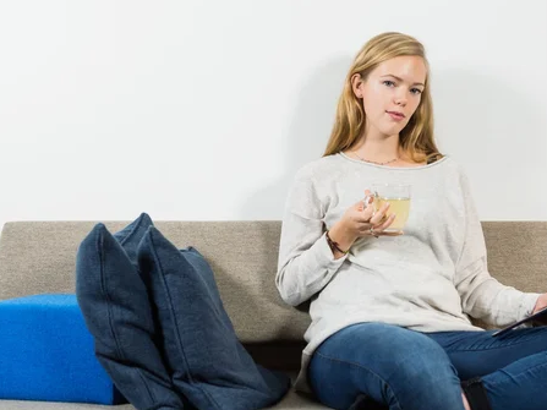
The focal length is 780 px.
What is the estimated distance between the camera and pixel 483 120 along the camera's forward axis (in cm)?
246

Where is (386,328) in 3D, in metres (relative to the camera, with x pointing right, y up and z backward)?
(0.24, -0.27, -1.67)

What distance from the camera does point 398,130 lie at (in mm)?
2093

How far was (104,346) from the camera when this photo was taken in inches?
64.9

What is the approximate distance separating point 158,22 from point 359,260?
1014mm

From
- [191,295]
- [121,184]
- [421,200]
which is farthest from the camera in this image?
[121,184]

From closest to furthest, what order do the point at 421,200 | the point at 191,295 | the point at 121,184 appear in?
the point at 191,295
the point at 421,200
the point at 121,184

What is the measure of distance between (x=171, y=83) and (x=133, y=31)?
198 mm

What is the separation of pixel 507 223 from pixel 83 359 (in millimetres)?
1259

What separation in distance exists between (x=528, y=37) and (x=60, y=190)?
1.55 m

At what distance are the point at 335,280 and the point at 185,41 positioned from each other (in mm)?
939

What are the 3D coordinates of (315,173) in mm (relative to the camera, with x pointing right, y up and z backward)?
(112, 85, -2086)

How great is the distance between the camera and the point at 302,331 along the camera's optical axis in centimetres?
215

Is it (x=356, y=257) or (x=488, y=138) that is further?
(x=488, y=138)

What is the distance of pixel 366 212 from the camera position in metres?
1.71

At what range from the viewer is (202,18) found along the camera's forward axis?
2.42 meters

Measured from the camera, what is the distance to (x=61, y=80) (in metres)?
2.41

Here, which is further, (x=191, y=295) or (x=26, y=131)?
(x=26, y=131)

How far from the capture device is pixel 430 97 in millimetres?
2185

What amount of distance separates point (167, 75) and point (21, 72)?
0.44 metres

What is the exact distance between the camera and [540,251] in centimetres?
226

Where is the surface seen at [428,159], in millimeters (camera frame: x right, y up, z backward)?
(434, 126, -2155)
